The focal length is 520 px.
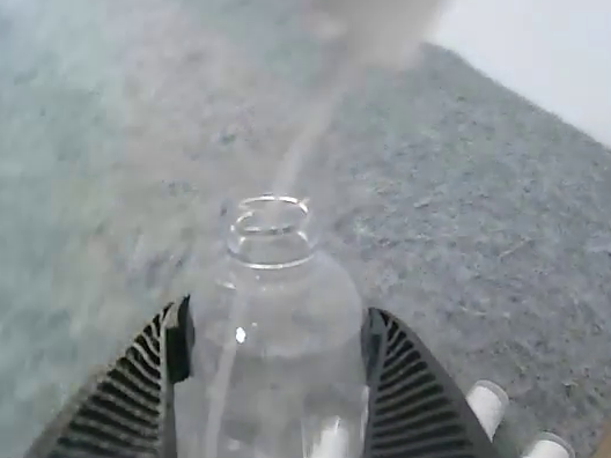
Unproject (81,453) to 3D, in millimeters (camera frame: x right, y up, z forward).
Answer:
(-32, -33, 76)

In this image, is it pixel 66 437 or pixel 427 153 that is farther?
pixel 427 153

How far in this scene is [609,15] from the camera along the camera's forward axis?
0.39 m

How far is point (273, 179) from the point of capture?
0.34 metres

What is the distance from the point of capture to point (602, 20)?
0.40 meters

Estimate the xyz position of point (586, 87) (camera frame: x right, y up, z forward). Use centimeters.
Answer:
(23.3, 11.8, 43.4)

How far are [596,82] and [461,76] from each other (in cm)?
10.6

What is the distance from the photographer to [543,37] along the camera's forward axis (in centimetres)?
43.5

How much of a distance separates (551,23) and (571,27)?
16mm

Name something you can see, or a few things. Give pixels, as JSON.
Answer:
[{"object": "clear bottle", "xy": [270, 287]}, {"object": "thin dip tube", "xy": [309, 130]}]

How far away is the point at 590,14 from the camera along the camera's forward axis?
0.40 meters

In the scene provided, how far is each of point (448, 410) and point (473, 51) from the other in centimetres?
45.8

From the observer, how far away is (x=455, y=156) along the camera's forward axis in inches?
15.04

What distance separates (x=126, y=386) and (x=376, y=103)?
1.160 ft

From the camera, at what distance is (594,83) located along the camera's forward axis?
1.402 ft

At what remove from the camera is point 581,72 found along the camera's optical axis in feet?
1.41

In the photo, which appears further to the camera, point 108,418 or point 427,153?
point 427,153

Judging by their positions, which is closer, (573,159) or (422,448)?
(422,448)
